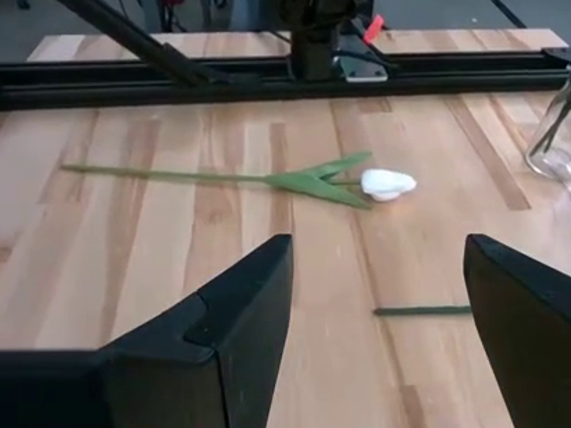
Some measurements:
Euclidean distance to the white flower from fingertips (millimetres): 291
